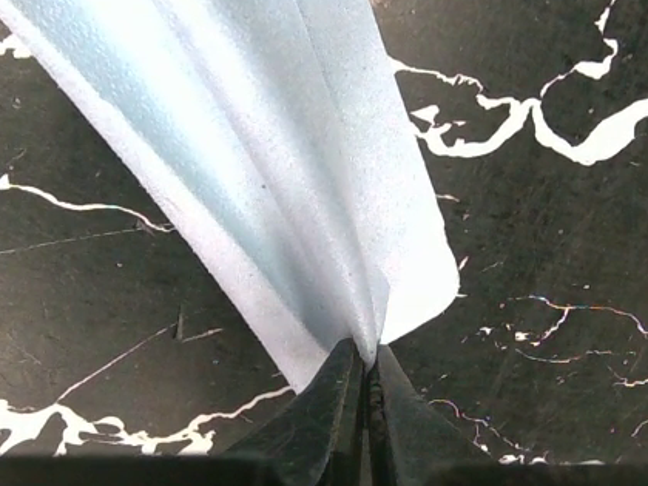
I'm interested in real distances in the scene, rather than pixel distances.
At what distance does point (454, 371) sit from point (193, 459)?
6.14 inches

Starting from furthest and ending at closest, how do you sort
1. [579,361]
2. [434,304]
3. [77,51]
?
1. [579,361]
2. [434,304]
3. [77,51]

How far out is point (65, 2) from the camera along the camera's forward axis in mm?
113

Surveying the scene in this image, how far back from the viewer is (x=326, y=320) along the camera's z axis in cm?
14.5

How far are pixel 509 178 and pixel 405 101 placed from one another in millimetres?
38

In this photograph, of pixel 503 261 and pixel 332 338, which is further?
pixel 503 261

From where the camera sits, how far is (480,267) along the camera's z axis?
0.167 meters

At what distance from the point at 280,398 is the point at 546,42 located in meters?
0.115

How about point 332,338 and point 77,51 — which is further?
point 332,338

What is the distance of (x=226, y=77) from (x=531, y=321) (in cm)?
11.6

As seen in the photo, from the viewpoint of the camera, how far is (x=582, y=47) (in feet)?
0.489

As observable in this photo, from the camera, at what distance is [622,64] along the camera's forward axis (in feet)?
0.506

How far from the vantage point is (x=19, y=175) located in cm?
12.6

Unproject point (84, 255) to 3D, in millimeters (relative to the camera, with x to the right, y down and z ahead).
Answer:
(-52, 3, 135)

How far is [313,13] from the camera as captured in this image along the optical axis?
127 mm

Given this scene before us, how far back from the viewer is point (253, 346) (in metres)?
0.156

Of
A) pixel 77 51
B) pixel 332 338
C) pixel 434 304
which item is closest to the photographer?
pixel 77 51

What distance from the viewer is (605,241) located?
0.177 meters

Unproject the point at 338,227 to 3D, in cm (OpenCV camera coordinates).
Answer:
(0.4, -0.3, 14.1)

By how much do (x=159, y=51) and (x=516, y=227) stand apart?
0.101 metres

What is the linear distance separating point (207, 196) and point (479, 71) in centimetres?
7.0

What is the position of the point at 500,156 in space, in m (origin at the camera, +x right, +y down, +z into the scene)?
(0.046, -0.022, 0.155)

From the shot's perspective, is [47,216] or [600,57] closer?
[47,216]
